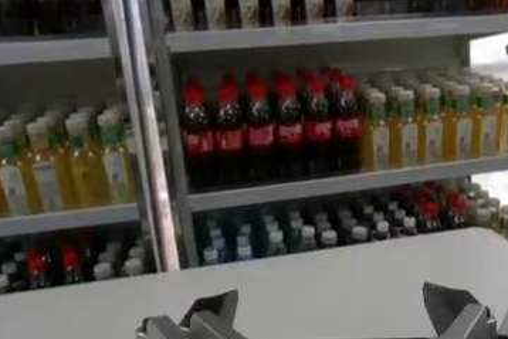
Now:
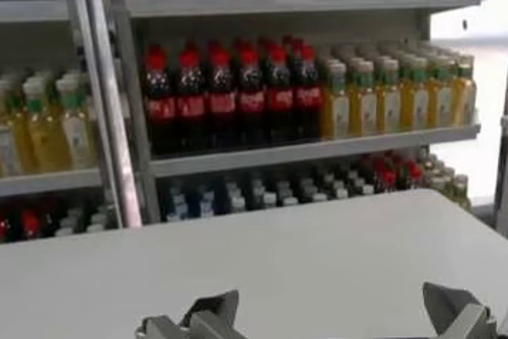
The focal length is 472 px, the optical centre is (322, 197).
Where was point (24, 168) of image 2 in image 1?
[65, 203]
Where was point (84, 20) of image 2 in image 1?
[125, 56]
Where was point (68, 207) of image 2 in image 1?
[107, 241]
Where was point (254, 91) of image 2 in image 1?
[292, 123]
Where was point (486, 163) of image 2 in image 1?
out of view
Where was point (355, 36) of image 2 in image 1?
[394, 64]
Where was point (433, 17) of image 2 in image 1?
[473, 43]
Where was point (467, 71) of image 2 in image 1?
out of view
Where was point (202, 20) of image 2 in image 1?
[239, 53]
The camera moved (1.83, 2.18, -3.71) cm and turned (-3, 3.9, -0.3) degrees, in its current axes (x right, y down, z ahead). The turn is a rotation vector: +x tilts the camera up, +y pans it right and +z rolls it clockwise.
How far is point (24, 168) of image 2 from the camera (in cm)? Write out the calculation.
In image 1: (65, 203)
Lens distortion: small
With the camera's turn undone = (65, 203) rotated by (3, -3.9, 0.3) degrees = (21, 177)
Disparity in y = 177 - 168 = 9 px, too small to triangulate
Depth ≈ 103.6 cm
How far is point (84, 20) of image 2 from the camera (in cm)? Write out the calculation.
In image 1: (125, 56)
Lens distortion: small
With the camera's turn undone = (125, 56) rotated by (3, -3.9, 0.3) degrees = (83, 22)
Disparity in y = 22 - 20 = 2 px, too small to triangulate
Depth ≈ 85.8 cm
